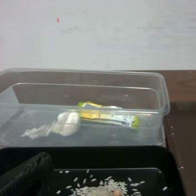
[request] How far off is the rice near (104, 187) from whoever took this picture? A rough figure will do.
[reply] It's roughly 0.25m from the lens.
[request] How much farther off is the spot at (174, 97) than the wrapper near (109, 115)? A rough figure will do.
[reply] It's 0.18m farther away.
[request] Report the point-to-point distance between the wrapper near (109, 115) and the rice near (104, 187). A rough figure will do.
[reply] They're about 0.10m apart.
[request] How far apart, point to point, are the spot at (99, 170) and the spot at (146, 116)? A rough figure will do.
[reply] It comes to 0.12m.
